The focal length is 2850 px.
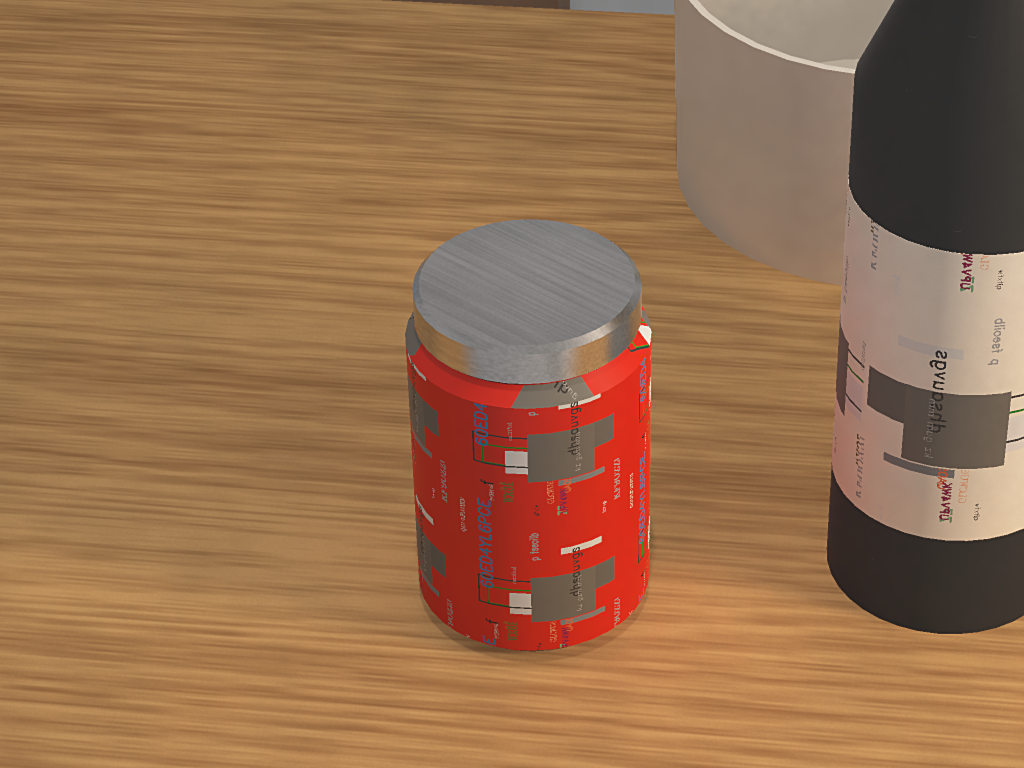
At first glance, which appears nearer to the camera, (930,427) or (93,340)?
(930,427)

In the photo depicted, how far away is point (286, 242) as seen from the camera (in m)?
1.112

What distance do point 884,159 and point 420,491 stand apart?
18.5 centimetres

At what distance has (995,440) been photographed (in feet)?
2.878

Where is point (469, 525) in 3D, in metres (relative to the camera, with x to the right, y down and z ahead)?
(-0.013, 0.044, 0.890)

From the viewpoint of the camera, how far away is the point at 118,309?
1079 millimetres

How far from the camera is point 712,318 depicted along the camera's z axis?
1.066m

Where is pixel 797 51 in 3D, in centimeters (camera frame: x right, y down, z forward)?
(12.0, -13.9, 119.4)

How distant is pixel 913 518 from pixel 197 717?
235mm

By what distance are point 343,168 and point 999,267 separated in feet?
1.258

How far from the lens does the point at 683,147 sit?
1116 mm

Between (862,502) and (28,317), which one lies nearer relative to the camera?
(862,502)

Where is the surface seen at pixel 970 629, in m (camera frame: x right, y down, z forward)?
(0.149, 0.080, 0.925)

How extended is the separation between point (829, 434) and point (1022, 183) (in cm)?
20.7

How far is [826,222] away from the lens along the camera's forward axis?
41.91 inches

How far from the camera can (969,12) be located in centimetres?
80.4

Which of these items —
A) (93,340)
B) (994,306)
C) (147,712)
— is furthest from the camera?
(93,340)

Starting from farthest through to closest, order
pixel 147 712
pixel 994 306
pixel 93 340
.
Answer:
pixel 93 340
pixel 147 712
pixel 994 306

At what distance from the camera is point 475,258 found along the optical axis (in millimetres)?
883

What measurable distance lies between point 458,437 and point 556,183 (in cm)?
28.8

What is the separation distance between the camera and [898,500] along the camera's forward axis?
2.949 ft

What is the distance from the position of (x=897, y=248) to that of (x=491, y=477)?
0.142 metres
